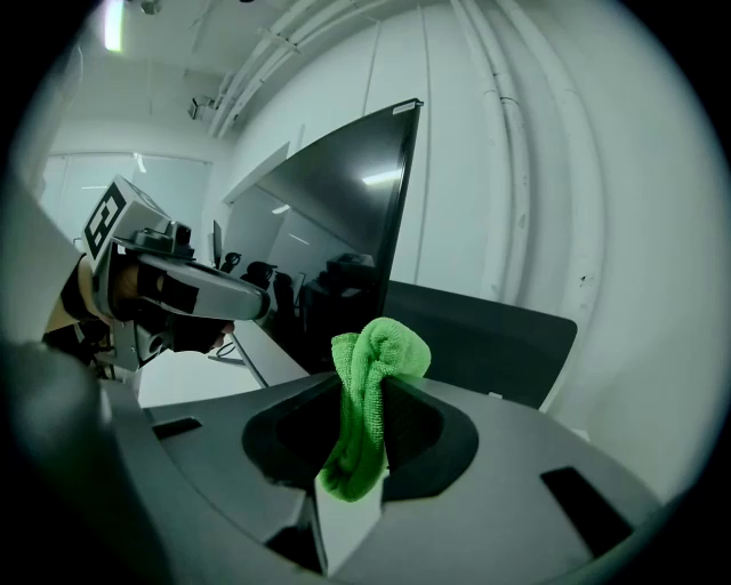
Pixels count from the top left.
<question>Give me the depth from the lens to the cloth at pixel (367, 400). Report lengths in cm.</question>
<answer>8.7 cm</answer>
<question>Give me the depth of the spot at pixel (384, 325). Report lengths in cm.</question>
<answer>9.6 cm</answer>
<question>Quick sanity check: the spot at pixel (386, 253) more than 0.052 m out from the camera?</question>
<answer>yes</answer>
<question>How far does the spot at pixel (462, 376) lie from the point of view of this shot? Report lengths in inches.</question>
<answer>13.7 in</answer>
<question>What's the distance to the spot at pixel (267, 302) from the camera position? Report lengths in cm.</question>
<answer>12.2 cm</answer>
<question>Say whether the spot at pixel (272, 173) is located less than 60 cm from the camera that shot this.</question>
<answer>yes</answer>
